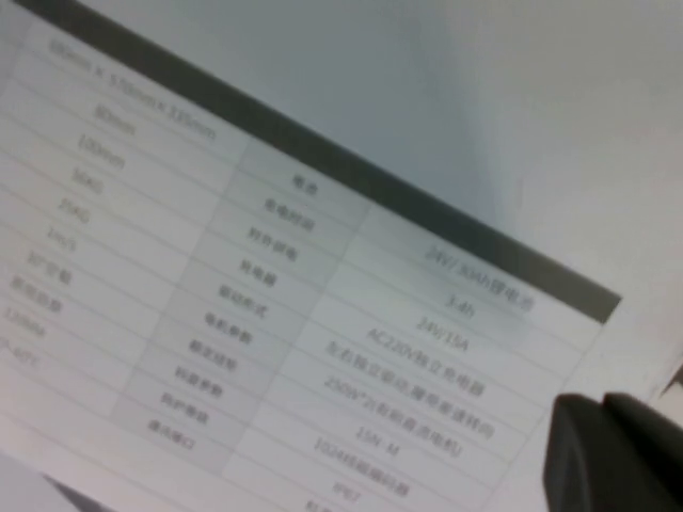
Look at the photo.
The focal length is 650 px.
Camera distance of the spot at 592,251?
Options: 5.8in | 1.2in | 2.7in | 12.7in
5.8in
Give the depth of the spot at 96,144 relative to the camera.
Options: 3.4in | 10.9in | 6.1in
6.1in
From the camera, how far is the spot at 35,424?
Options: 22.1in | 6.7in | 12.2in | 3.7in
6.7in
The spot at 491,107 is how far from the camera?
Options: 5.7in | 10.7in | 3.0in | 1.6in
5.7in
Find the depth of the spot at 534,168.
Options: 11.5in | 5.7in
5.7in
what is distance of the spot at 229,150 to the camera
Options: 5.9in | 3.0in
5.9in
